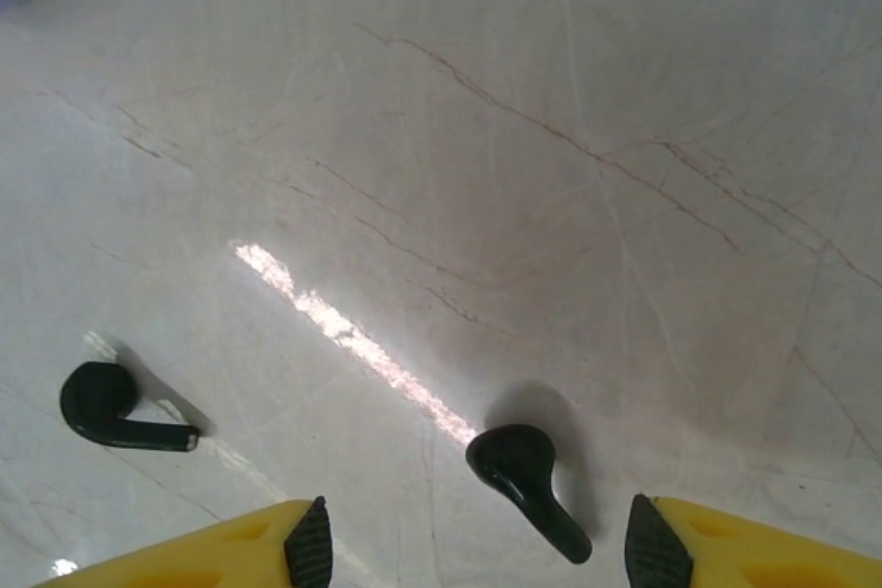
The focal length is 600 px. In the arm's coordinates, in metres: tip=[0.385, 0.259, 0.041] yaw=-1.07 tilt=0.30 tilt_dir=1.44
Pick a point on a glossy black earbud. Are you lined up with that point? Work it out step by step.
Glossy black earbud: at (529, 489)
Going straight down, the gripper lands at: (499, 472)
Gap right in the image ≈ 0.005 m
Gap up in the image ≈ -0.003 m
Image right, in the arm's axes = (cos(yaw), sin(yaw)) = (cos(-1.07), sin(-1.07)) = (0.480, -0.877)
Image up, in the arm's axes = (-sin(yaw), cos(yaw)) = (0.877, 0.480)
Move = gap right * image right + gap up * image up = 0.005 * (0.480, -0.877) + (-0.003) * (0.877, 0.480) = (0.000, -0.006) m
Target = tip + move = (0.385, 0.259) + (0.000, -0.006) = (0.385, 0.253) m
Distance to move = sqrt(0.000^2 + (-0.006)^2) = 0.006 m
Lined up (within 0.02 m)? 0.006 < 0.02, so yes
